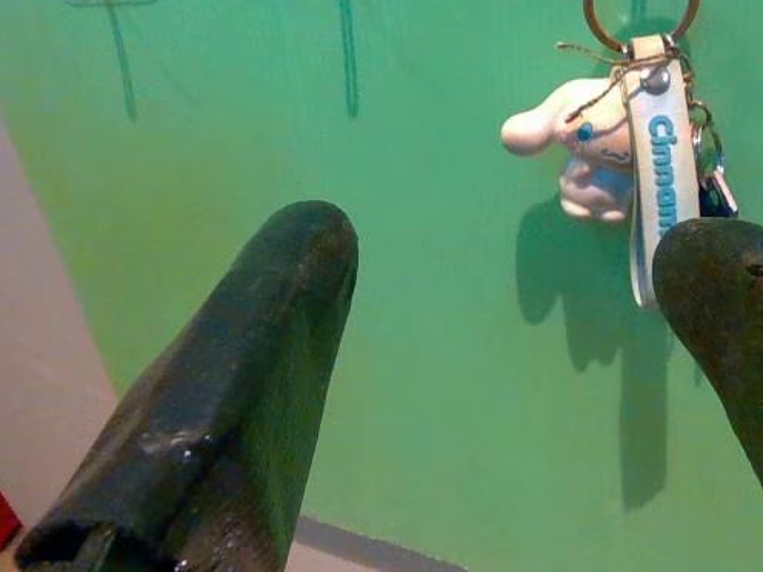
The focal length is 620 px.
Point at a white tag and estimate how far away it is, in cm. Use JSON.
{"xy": [668, 196], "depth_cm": 13.6}
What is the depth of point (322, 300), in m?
0.08
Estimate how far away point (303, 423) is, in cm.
7.5
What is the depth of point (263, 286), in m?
0.07
